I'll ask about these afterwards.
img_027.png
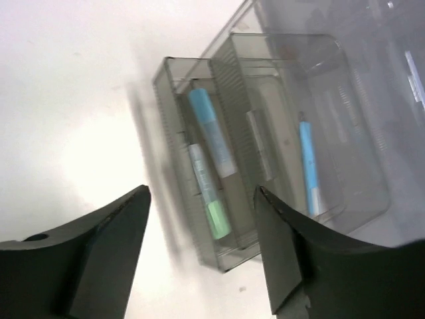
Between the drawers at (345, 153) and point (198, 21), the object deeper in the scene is point (198, 21).
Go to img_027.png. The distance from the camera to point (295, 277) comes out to 0.08 m.
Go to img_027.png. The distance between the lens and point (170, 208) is 0.36 m.
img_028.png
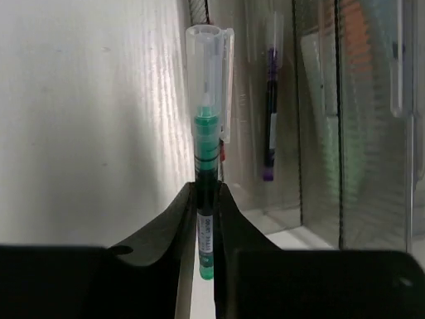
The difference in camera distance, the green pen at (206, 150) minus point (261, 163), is -0.17 m.
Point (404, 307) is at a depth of 0.03 m.
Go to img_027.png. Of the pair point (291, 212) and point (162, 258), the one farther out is point (162, 258).
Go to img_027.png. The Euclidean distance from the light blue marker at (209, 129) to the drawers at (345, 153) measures 0.19 m.
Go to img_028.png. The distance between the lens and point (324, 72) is 0.19 m.
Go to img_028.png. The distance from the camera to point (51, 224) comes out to 0.26 m.
